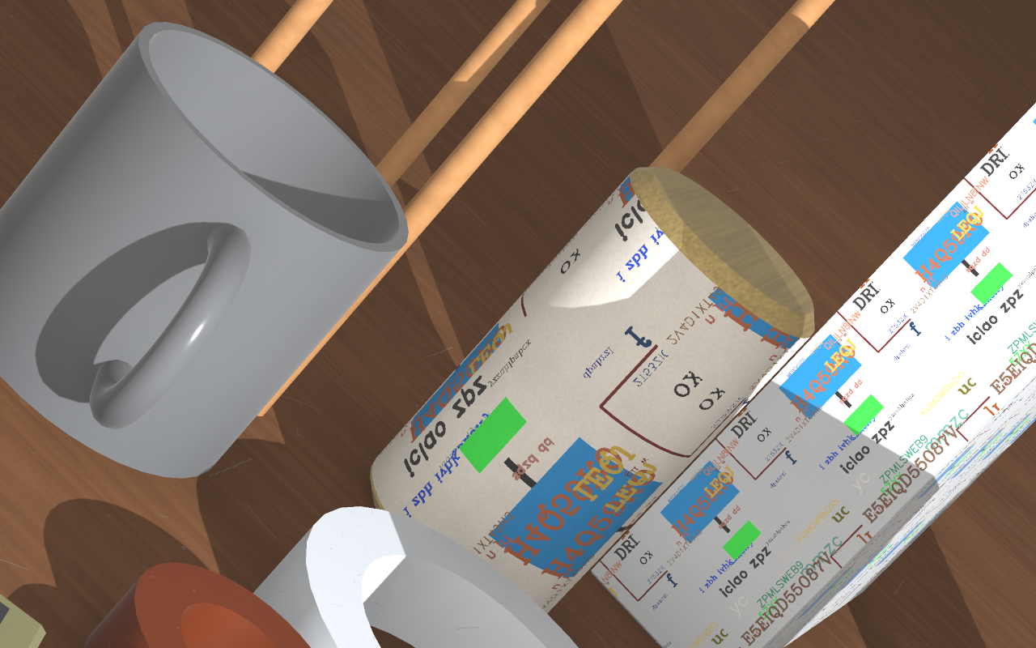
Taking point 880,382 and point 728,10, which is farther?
point 728,10

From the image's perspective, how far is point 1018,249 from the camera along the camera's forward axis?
673 millimetres

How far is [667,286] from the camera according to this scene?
1.993ft

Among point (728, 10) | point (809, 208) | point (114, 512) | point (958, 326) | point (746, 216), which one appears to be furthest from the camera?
point (728, 10)

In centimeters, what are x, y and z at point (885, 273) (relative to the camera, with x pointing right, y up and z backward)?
(10.8, 1.5, -68.8)

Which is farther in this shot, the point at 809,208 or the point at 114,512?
the point at 809,208

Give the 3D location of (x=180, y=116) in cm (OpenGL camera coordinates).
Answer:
(-7.9, 4.8, -54.3)

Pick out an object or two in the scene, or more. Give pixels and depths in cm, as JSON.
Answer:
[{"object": "can", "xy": [598, 384], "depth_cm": 61.7}]

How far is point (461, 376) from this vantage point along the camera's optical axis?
64.5cm

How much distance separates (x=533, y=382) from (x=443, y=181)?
2.32 inches

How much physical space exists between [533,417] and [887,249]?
35.38 inches

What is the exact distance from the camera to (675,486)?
715 millimetres

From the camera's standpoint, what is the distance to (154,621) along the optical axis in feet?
1.60

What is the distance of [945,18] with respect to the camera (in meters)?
3.00

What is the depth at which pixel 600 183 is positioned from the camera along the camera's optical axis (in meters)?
1.11

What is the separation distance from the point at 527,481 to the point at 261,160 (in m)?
0.11

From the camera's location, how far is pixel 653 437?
0.62 m

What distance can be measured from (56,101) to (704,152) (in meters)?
0.66
